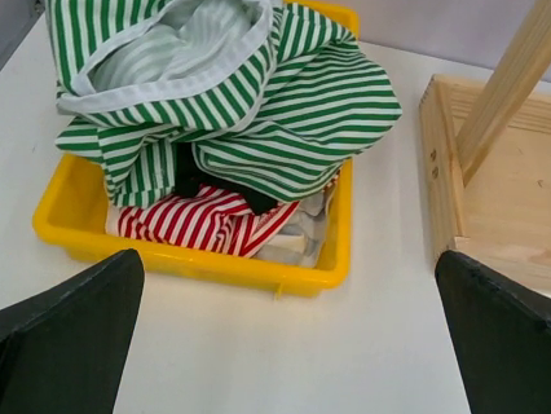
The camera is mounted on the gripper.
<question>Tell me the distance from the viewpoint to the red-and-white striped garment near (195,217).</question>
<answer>Approx. 0.394 meters.</answer>
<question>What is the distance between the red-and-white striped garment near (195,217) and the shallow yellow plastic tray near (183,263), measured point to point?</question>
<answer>Approx. 0.036 meters.</answer>
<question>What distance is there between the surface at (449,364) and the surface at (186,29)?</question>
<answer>Approx. 0.339 meters.</answer>
